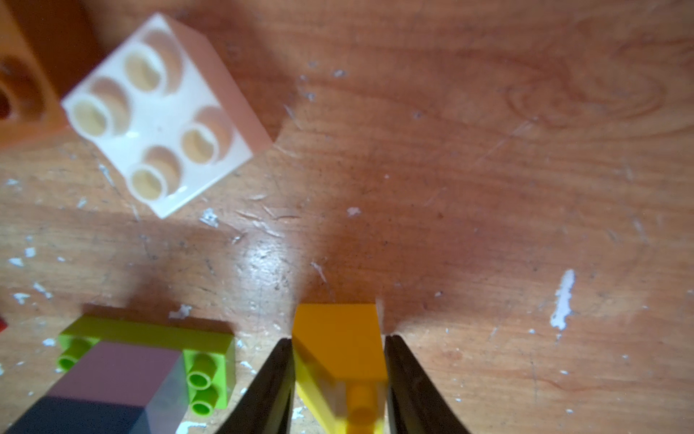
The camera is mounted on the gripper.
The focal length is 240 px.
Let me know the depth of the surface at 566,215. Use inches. 3.3
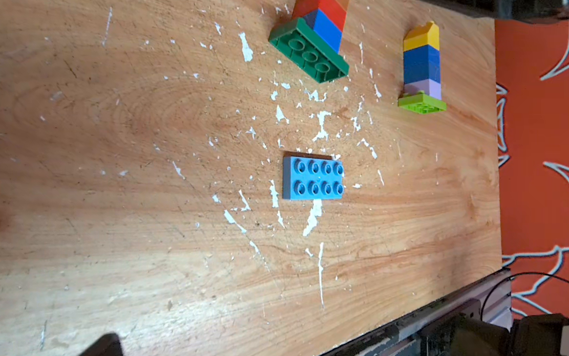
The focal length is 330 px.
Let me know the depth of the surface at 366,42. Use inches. 13.5
